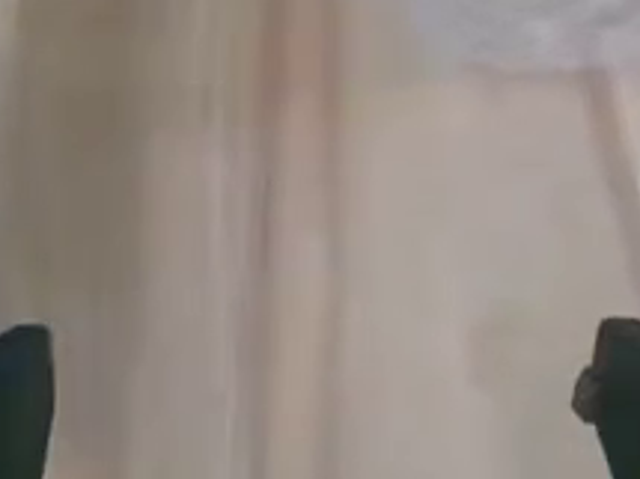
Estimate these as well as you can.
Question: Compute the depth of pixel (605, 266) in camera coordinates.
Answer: Approx. 0.205m.

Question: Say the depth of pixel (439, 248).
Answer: Approx. 0.198m.

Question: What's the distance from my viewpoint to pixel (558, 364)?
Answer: Approx. 0.194m.

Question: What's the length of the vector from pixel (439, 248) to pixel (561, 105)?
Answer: Approx. 0.048m.

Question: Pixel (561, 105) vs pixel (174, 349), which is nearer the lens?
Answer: Pixel (174, 349).

